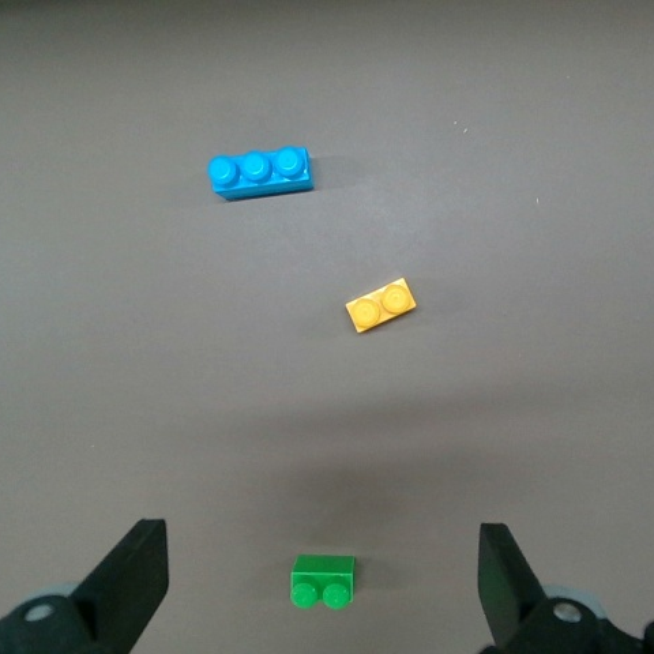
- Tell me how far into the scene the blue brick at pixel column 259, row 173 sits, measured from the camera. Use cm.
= 49.4
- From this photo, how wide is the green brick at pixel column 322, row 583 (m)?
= 0.063
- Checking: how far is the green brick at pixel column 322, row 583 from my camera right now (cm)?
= 52.1
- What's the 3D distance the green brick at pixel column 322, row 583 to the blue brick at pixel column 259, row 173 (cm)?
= 40.3
